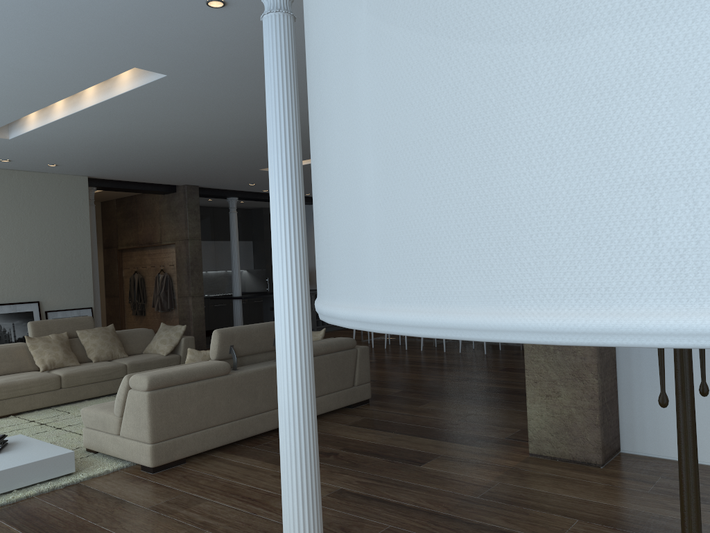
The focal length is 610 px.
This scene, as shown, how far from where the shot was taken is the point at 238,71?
487 cm

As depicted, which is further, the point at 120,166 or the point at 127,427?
the point at 120,166

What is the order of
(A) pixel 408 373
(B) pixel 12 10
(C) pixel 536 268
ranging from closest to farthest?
(C) pixel 536 268, (B) pixel 12 10, (A) pixel 408 373

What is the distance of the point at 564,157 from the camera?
31cm

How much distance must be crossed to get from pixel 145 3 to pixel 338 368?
11.9 feet

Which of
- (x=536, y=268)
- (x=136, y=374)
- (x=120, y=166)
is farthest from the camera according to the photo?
(x=120, y=166)

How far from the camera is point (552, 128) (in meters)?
0.31

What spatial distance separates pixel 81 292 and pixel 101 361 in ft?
7.06

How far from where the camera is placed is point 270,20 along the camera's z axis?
2859 mm

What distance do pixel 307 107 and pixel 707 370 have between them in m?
4.10

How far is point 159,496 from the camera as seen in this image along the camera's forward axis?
3932mm

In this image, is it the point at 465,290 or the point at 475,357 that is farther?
the point at 475,357

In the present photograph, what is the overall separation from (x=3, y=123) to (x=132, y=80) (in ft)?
6.05

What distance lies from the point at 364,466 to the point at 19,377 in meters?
4.33

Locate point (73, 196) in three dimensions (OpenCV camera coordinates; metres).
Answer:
(-4.24, -1.06, 9.25)

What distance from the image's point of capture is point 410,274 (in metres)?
0.38

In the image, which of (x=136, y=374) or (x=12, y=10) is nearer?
(x=12, y=10)

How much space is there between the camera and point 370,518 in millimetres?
3425

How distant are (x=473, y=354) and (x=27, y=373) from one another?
5954 millimetres

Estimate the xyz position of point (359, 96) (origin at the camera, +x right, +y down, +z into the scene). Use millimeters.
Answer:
(3, -115, 418)

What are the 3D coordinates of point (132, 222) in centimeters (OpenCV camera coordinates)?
(-433, -86, 1194)

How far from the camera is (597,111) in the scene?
30 centimetres

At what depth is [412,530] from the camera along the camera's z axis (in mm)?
3250
